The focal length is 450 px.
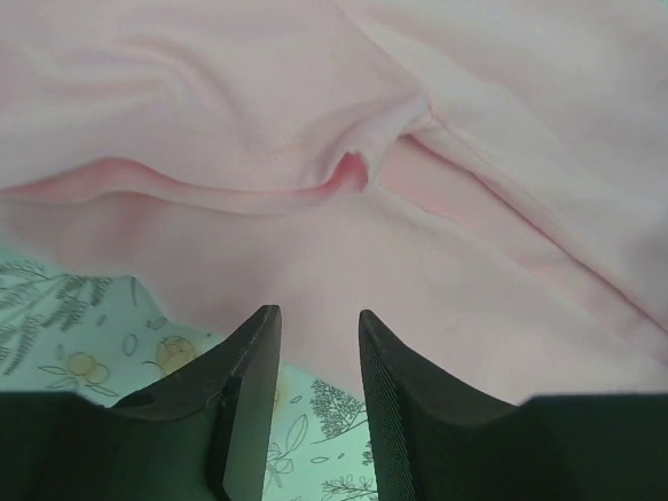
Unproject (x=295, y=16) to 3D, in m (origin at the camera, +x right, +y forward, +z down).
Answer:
(-0.015, 0.176, -0.091)

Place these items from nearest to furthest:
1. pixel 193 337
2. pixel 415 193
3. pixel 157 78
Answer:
pixel 157 78 < pixel 193 337 < pixel 415 193

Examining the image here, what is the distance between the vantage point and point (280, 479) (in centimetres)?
21.9

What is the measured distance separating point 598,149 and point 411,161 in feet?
0.338

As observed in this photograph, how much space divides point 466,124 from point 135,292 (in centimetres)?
16.3

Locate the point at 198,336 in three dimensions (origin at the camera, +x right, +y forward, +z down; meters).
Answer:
(-0.059, 0.193, 0.037)

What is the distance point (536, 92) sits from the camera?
215 millimetres

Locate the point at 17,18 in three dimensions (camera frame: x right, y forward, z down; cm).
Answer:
(-10.9, 15.2, -8.0)

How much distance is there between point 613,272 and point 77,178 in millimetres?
261

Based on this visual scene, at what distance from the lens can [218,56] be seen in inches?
6.76

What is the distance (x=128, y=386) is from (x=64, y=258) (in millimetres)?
61

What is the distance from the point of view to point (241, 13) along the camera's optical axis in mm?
170

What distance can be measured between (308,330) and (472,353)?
0.279ft

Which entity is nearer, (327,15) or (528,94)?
(327,15)

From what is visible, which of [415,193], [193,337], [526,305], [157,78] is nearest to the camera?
[157,78]

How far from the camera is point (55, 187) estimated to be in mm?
163

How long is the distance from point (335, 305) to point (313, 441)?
7.2 cm

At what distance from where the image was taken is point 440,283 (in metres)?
0.222

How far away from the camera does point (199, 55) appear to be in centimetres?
17.0

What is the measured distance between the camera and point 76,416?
3.2cm

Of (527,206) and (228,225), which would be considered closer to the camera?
(228,225)

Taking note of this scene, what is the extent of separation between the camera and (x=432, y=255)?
0.720ft

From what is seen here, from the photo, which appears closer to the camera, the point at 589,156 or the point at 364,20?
the point at 364,20
